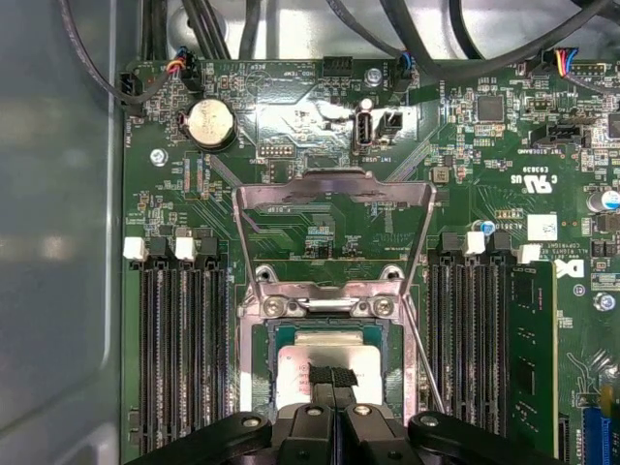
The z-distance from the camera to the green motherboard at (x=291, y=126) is 17.0 cm.
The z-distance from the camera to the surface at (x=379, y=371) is 16.0 cm.
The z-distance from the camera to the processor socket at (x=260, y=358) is 16.5 cm.
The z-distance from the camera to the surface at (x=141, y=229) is 16.9 cm.
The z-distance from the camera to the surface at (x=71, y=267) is 13.7 cm.
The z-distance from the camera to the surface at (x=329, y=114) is 17.0 cm.
